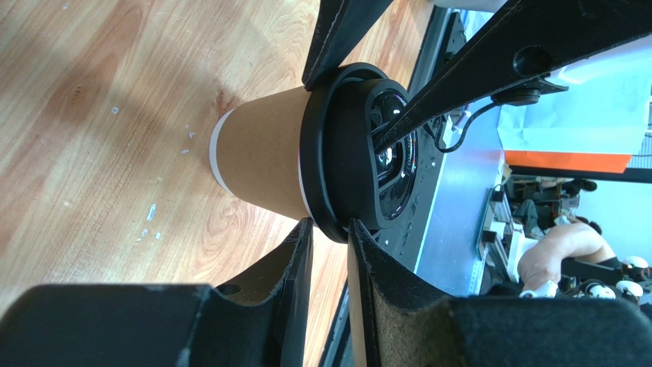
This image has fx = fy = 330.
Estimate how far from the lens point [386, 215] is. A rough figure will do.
16 cm

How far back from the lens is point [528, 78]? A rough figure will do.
9 cm

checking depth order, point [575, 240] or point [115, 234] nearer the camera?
Point [115, 234]

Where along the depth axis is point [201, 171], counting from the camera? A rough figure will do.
20 cm

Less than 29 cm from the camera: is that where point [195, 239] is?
Yes

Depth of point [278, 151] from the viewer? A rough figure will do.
15 cm

